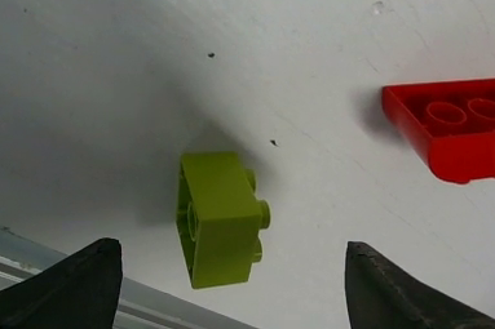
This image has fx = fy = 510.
To make space for a caption beside the red brick at (487, 125), away from the yellow-green brick at (222, 218), should the image be padded on the right or left edge?
right
Should a stitched panorama frame go on the left or right edge to reveal more space on the side of the gripper opposite the red brick at (487, 125)?
left
